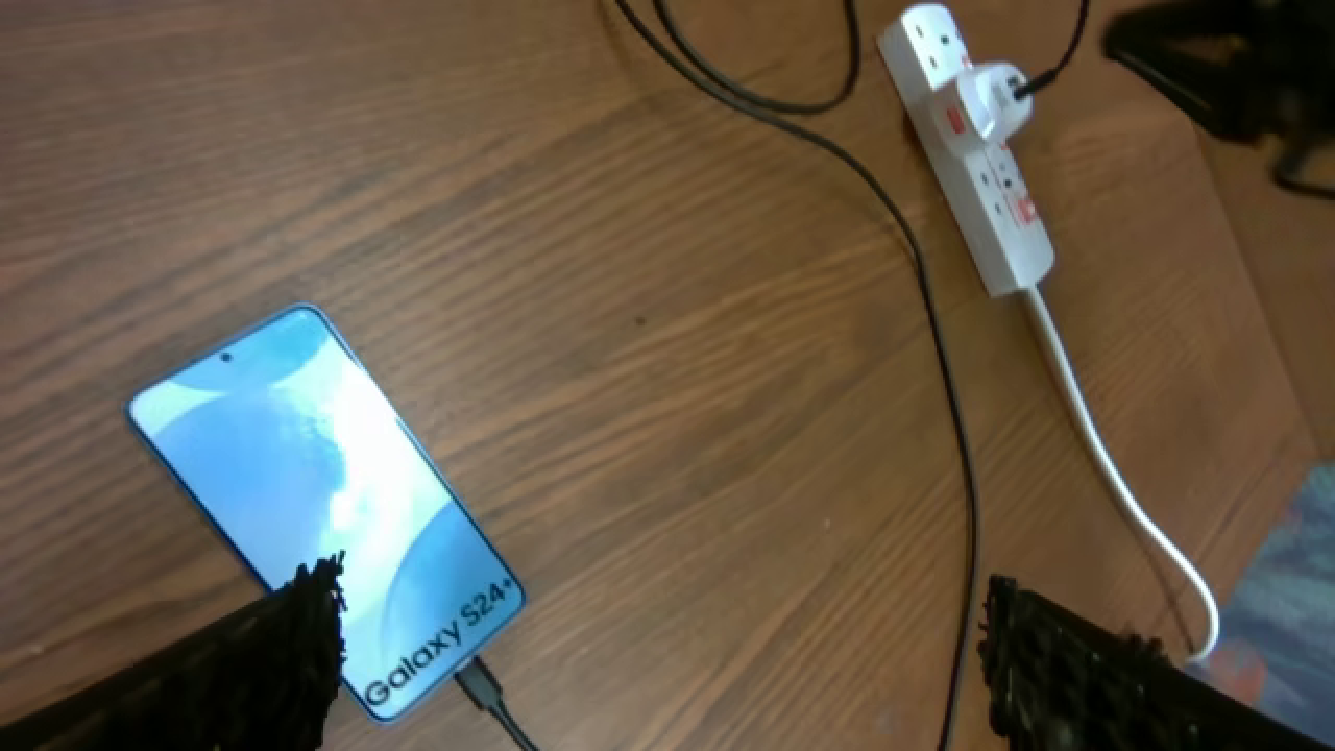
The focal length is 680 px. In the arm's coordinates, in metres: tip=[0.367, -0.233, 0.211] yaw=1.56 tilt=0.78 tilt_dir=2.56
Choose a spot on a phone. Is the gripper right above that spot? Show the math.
Phone: pixel (272, 426)
Spot straight below the gripper: (422, 534)
Offset right in the image ≈ -0.058 m
Offset up in the image ≈ 0.041 m
Image right, in the arm's axes = (cos(yaw), sin(yaw)) = (cos(1.56), sin(1.56)) = (0.011, 1.000)
Image up, in the arm's axes = (-sin(yaw), cos(yaw)) = (-1.000, 0.011)
Move = offset right × image right + offset up × image up = -0.058 × (0.011, 1.000) + 0.041 × (-1.000, 0.011) = (-0.042, -0.058) m
New position = tip + move = (0.367, -0.233) + (-0.042, -0.058) = (0.325, -0.291) m
Distance to move = √((-0.042)² + (-0.058)²) = 0.072 m
Lined up (within 0.02 m)? 0.072 ≥ 0.02, so no
